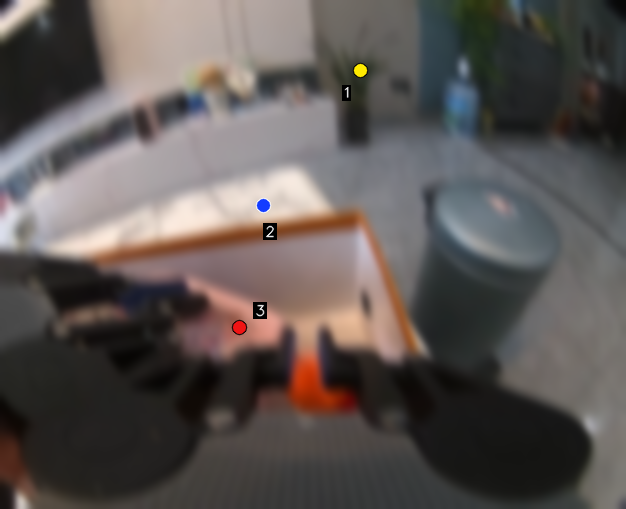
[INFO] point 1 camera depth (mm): 1331
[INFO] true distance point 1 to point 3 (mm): 1617
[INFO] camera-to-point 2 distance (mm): 450
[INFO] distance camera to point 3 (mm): 187
